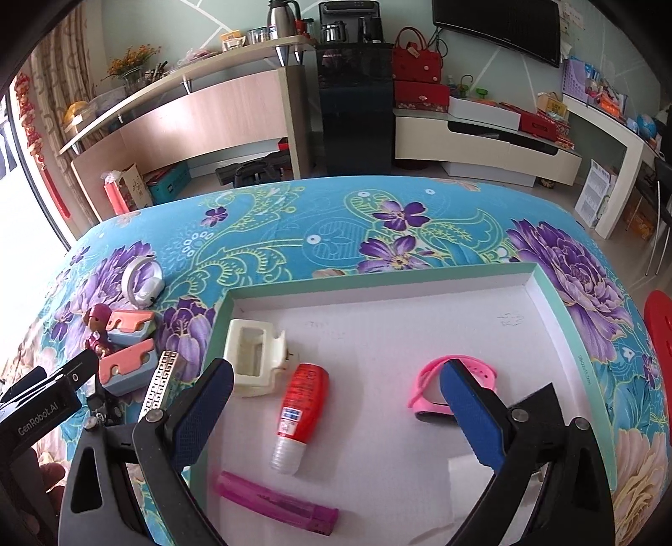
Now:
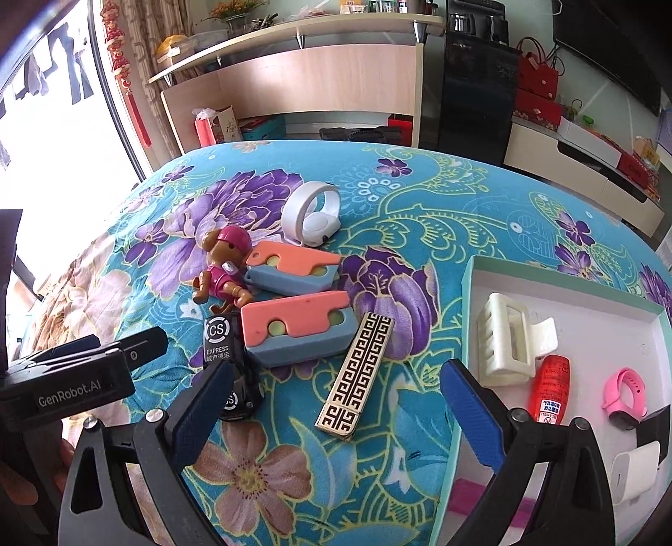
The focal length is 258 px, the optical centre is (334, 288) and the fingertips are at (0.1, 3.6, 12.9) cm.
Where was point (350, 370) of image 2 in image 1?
[151, 392]
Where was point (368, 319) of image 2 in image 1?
[164, 356]
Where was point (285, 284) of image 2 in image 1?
[125, 340]
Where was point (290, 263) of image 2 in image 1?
[126, 324]
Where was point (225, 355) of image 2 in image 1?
[92, 392]
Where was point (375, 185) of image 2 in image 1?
[195, 240]
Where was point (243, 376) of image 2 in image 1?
[104, 403]
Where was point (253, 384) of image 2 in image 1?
[111, 408]
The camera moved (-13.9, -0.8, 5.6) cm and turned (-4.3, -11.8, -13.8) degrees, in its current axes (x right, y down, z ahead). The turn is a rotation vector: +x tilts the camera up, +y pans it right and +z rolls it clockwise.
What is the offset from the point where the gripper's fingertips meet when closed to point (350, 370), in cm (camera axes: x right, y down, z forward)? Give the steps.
Match in image 1: (151, 392)
Lens distortion: too large to triangulate
Depth ≈ 14.1 cm
Right of the camera ≈ 0.9 cm
Down from the camera ≈ 4.7 cm
From the fingertips = (right, down, depth) − fingertips = (0.9, 4.7, 14.1) − (0.1, 3.6, 12.9) = (0.8, 1.1, 1.2) cm
Between the fingers? maybe
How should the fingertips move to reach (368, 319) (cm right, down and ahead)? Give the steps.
Match in image 1: (164, 356)
Lens distortion: too large to triangulate
Depth ≈ 16.2 cm
Right of the camera = (x − centre x) × depth / focal length = (368 − 334) × 16.2 / 258 = 2.1 cm
Down from the camera = (y − centre y) × depth / focal length = (319 − 288) × 16.2 / 258 = 1.9 cm
From the fingertips = (right, down, depth) − fingertips = (2.1, 1.9, 16.2) − (0.1, 3.6, 12.9) = (2.0, -1.7, 3.3) cm
Between the fingers? no
